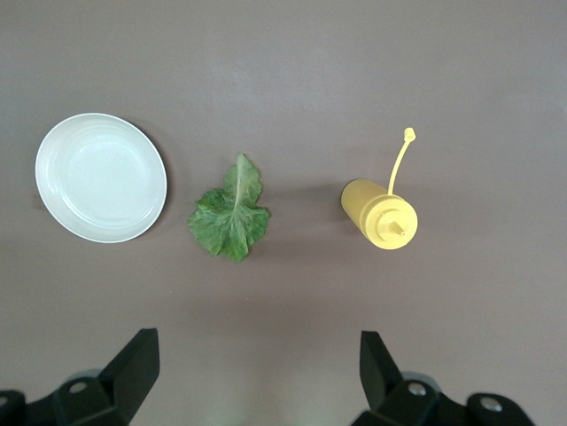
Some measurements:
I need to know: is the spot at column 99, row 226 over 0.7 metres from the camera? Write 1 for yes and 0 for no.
0
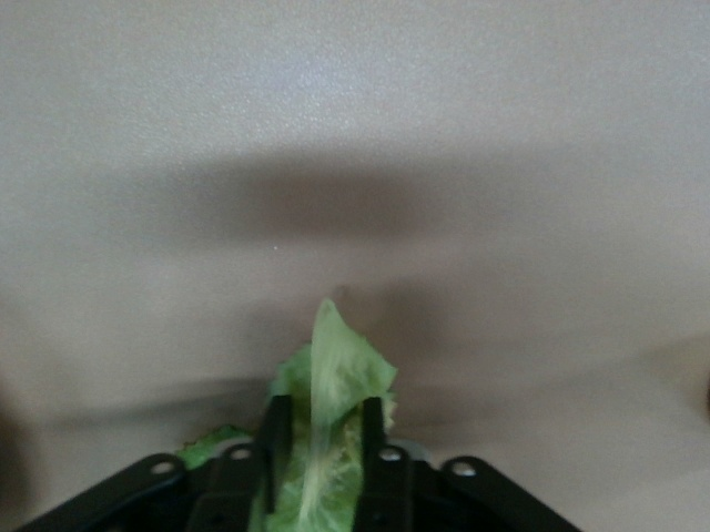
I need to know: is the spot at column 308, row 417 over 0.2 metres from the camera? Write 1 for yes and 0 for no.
0
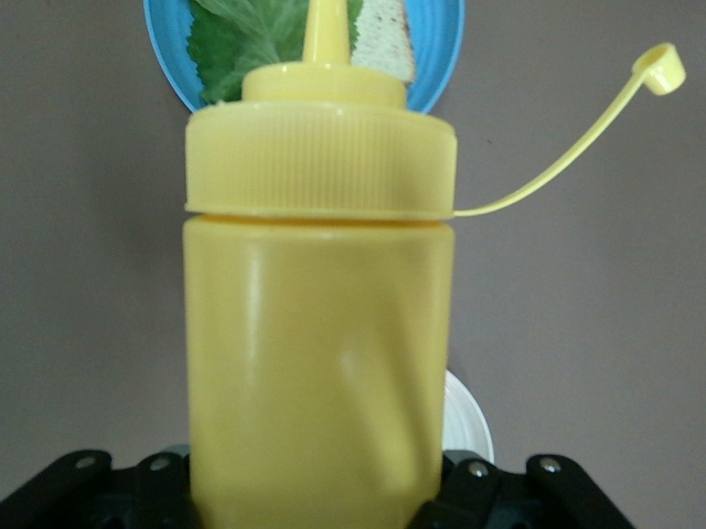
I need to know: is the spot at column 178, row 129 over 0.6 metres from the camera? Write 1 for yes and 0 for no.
0
